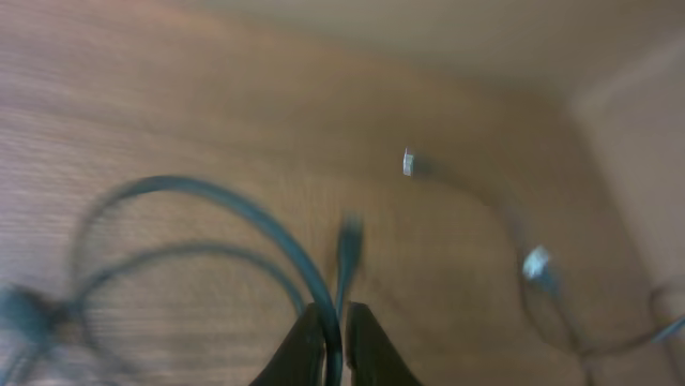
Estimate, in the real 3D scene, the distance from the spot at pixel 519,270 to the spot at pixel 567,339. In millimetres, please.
approx. 62 millimetres

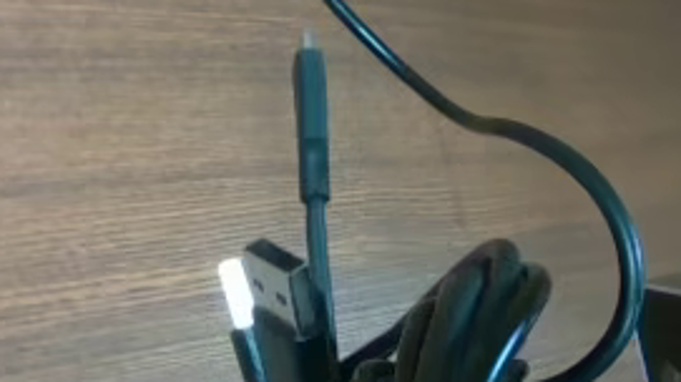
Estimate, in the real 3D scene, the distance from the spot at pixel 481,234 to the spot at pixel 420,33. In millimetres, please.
approx. 126 millimetres

